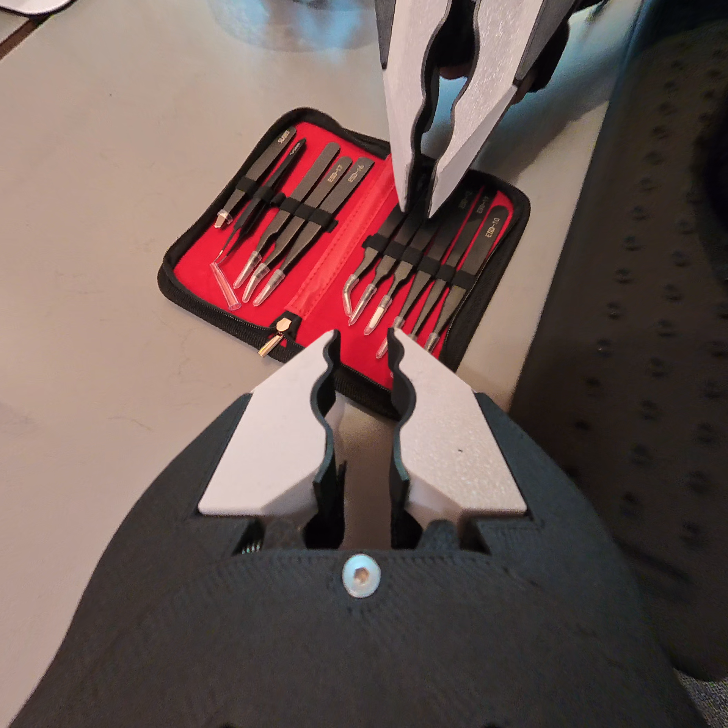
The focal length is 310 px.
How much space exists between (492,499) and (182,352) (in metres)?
0.180

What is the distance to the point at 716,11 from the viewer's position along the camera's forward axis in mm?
214

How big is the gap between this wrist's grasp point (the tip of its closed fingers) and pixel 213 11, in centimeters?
36.4

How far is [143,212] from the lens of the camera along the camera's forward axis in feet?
0.700

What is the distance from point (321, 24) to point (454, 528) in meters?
0.394

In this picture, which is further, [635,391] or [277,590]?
[635,391]

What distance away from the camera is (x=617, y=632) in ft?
0.152

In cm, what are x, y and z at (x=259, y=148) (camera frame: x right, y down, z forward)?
(-7.2, -14.8, 20.9)

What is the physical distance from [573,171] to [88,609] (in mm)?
295

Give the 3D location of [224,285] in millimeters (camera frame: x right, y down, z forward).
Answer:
(-83, -47, 181)

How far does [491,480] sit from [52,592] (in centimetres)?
20.9

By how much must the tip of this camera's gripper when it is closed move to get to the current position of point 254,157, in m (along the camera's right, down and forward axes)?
(-0.075, -0.126, 0.057)

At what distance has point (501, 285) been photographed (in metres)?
0.183

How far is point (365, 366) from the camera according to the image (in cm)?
16.6

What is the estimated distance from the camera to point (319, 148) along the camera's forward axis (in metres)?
0.215

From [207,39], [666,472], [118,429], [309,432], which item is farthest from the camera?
[207,39]

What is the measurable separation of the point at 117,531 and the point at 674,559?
186 millimetres

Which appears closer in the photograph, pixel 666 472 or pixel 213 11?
pixel 666 472

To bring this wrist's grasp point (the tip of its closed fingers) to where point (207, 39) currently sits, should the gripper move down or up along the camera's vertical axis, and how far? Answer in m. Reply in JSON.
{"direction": "up", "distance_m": 0.271}

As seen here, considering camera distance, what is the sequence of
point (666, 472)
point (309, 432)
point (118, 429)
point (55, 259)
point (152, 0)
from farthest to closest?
point (152, 0) > point (55, 259) > point (118, 429) > point (666, 472) > point (309, 432)

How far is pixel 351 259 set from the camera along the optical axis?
0.186 metres

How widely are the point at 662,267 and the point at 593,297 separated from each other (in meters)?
0.040

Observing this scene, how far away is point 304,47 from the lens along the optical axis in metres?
0.259

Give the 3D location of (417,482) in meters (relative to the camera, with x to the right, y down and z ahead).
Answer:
(0.012, 0.026, 0.068)

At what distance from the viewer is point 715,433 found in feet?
0.435

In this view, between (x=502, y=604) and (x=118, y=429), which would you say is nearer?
(x=502, y=604)

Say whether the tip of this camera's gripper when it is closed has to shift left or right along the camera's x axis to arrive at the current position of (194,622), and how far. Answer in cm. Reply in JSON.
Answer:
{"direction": "left", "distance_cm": 2.5}
